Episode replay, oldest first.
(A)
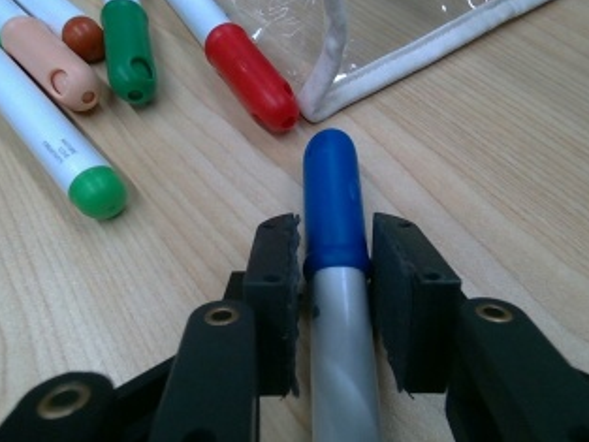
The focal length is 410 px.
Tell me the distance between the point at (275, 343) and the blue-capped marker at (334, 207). ~1.4 inches
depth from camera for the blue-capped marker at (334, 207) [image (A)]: ~3.8 inches
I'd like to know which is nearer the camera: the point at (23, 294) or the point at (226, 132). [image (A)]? the point at (23, 294)
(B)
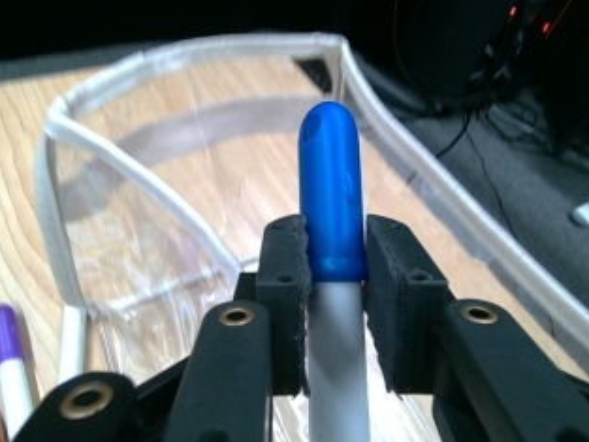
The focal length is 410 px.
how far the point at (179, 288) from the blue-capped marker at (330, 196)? ~10.1 inches
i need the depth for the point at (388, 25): ~59.7 inches
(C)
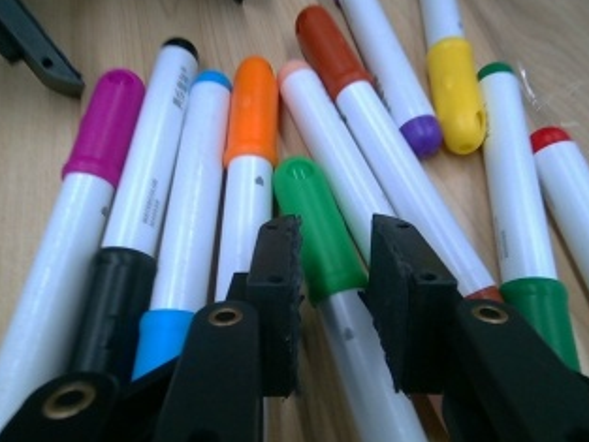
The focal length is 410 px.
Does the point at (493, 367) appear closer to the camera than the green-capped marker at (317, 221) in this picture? yes
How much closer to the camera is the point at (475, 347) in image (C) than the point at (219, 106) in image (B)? 7.4 inches
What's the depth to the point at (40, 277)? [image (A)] ~4.5 inches
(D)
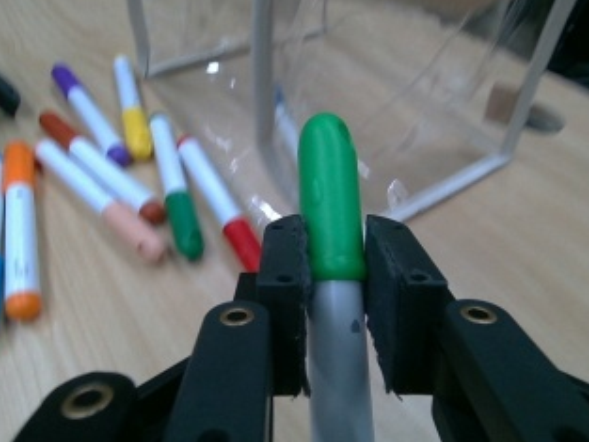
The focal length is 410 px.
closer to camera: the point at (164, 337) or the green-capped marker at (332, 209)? the green-capped marker at (332, 209)
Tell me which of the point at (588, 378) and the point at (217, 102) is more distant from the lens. the point at (217, 102)
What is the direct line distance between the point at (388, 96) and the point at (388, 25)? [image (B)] ~11.2 inches
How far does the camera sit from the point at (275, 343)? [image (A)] ~2.9 inches
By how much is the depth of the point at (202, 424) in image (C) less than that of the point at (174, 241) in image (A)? 2.8 inches
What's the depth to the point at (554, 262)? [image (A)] ~4.5 inches
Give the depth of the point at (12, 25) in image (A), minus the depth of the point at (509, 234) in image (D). -4.5 inches
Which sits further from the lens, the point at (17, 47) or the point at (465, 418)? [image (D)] the point at (17, 47)
